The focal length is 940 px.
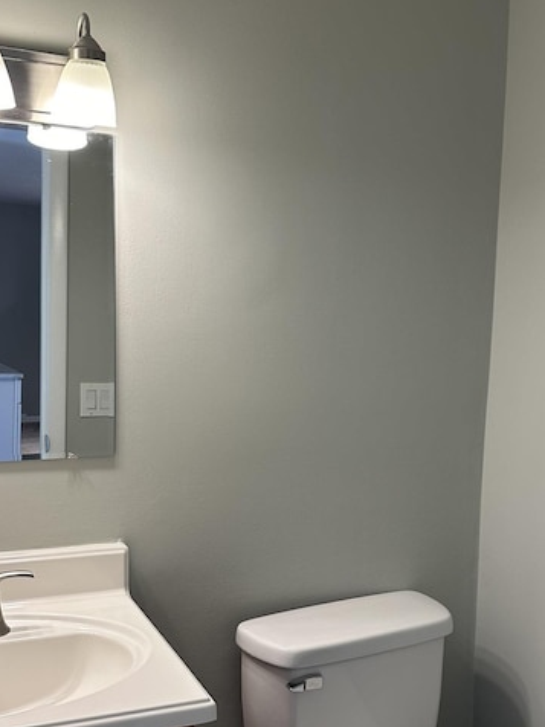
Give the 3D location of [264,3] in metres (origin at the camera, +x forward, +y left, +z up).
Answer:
(1.96, 0.01, 0.74)

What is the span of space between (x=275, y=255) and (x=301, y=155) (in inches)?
8.7

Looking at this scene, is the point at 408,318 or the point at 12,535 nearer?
the point at 12,535

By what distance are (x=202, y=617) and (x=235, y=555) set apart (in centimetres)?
15

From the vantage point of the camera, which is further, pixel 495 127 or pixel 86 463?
pixel 495 127

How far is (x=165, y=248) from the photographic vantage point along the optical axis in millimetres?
1905

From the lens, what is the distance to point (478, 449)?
227 centimetres

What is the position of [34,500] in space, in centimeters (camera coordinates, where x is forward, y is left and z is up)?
(183, 45, -26)

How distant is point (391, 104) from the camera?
82.6 inches

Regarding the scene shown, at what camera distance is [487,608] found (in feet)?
7.41

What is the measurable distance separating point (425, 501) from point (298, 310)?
0.56 metres

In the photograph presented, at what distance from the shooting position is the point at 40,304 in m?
1.81

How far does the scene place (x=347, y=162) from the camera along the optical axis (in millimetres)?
2063

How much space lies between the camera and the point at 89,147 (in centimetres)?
182

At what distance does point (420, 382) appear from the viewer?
7.15 feet

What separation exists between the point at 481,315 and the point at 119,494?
96 centimetres

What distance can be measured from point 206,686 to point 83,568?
0.41m

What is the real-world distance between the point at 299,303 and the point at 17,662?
0.91 meters

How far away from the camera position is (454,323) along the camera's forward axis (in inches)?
87.0

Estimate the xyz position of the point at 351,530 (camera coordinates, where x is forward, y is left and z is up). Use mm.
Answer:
(2131, -182, -382)

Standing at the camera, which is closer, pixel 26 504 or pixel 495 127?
pixel 26 504
